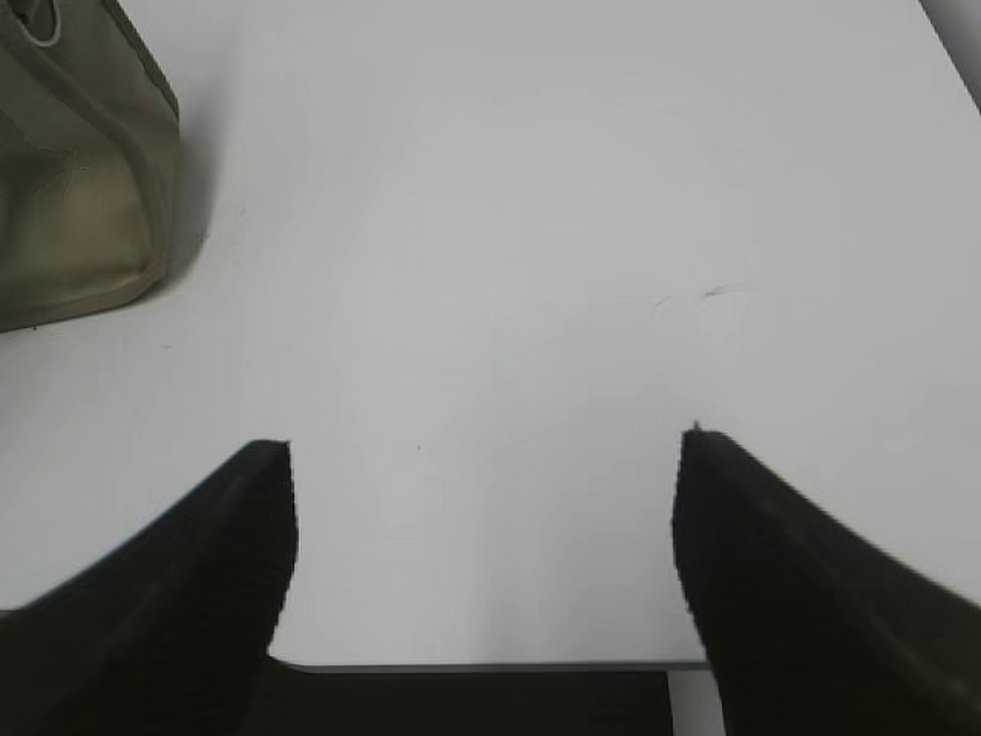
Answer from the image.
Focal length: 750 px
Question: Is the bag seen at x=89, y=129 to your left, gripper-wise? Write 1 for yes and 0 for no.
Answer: 1

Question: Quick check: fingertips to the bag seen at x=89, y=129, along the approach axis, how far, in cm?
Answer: Approx. 27.3 centimeters

